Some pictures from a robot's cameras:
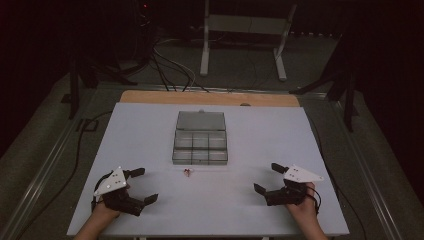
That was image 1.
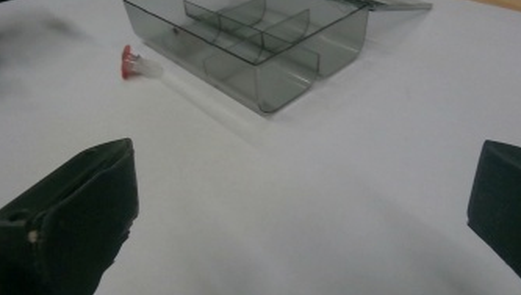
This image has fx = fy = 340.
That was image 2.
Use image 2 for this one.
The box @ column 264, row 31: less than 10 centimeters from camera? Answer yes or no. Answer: No.
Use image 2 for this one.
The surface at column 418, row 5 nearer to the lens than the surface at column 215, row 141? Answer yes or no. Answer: No.
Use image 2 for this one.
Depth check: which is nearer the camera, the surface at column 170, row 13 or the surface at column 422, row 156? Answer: surface at column 422, row 156
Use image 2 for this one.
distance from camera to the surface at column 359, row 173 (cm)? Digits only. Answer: 19.5
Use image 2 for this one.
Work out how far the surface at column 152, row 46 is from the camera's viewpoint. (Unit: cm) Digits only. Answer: 31.8
